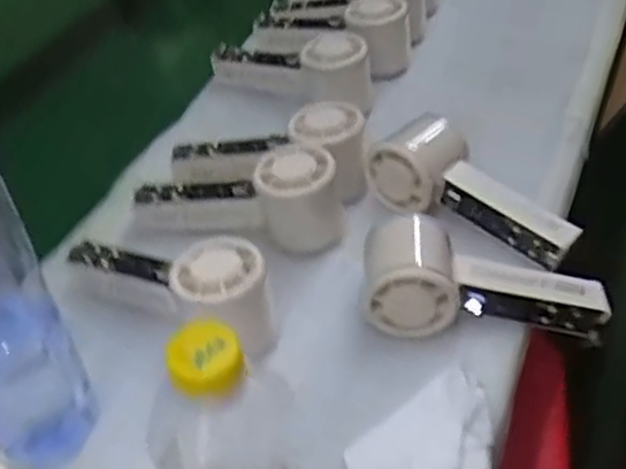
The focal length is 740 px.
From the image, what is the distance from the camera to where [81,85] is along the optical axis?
1.821 metres

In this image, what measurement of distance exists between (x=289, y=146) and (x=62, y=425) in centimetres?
24.6

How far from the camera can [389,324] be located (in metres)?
0.461

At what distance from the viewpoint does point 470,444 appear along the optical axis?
0.407 m

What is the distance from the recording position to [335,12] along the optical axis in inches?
28.81

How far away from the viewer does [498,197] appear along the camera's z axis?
1.674ft

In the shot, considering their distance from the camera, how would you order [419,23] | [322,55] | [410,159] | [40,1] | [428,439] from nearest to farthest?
[428,439] < [410,159] < [322,55] < [419,23] < [40,1]

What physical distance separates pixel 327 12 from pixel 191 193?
29.1 centimetres

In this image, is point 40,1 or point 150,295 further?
point 40,1

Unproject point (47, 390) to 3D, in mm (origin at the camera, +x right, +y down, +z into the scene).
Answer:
(-145, 85, 401)

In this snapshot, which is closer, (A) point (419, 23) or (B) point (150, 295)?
(B) point (150, 295)

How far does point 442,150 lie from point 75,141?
1542 millimetres

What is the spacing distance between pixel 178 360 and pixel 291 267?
0.250 metres

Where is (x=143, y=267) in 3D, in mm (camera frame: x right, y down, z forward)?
(-109, 21, 476)

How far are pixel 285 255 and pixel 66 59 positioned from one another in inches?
55.29

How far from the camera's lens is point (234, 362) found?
28.5cm

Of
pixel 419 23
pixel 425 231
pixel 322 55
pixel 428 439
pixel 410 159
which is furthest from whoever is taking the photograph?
pixel 419 23

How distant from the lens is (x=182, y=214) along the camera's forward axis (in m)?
0.537

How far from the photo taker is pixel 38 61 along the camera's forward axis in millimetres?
1688

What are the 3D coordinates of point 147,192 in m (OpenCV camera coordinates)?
(-0.122, -0.031, 0.545)

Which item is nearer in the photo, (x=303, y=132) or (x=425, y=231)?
(x=425, y=231)

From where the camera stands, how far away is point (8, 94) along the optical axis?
170.8 cm

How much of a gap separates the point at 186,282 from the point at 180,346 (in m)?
0.146
